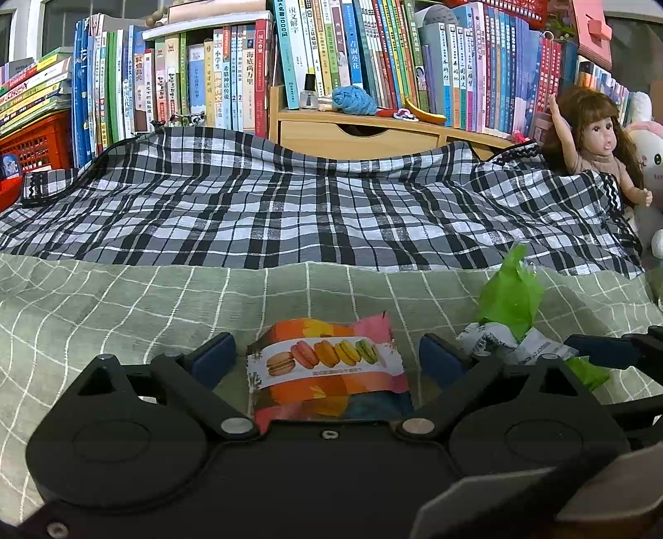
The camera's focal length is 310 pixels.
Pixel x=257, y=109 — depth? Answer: 39.9 cm.
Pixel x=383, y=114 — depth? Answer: 42.7 cm.
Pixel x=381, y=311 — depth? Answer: 19.9 cm.
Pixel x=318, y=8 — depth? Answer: 36.1 cm.
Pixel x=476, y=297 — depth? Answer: 21.4 cm.
